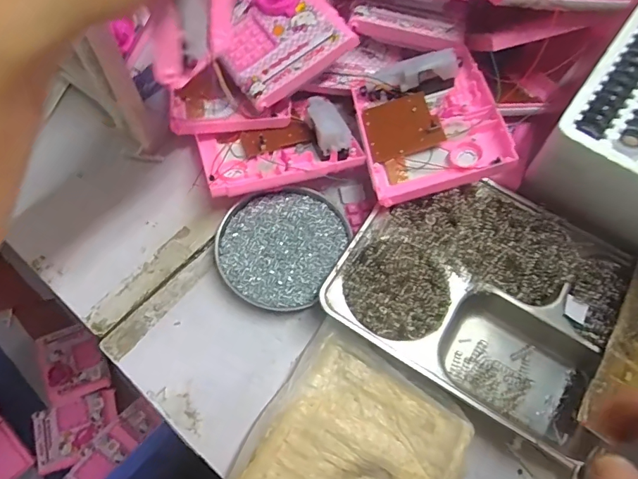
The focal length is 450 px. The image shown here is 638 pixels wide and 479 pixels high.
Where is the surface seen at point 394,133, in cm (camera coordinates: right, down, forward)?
(7.9, -11.1, 46.8)

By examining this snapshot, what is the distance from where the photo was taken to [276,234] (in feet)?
1.477

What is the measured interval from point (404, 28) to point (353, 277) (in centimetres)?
27.9

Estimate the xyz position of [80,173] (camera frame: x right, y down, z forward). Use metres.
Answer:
(-0.269, -0.074, 0.504)

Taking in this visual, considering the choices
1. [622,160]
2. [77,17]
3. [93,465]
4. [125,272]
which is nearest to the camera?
[77,17]

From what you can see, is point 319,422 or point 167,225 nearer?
point 319,422

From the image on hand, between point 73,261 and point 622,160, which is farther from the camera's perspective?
point 73,261

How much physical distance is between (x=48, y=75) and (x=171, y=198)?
264 mm

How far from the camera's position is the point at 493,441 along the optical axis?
40.1 cm

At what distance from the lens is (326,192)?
0.502m

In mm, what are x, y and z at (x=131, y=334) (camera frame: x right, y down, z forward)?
(-179, 91, 426)

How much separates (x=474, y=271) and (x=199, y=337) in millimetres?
273

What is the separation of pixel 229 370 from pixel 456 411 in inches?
8.26

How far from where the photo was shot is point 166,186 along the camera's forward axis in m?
0.500

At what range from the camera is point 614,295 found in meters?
0.433

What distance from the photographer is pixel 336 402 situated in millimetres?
385

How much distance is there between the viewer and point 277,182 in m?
0.448

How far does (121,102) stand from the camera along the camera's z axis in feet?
1.419

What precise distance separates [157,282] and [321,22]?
12.64 inches

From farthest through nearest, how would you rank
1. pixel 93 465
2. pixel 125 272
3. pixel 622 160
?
pixel 93 465, pixel 125 272, pixel 622 160

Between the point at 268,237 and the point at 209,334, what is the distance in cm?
11.2

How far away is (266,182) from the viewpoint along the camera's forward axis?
444 millimetres
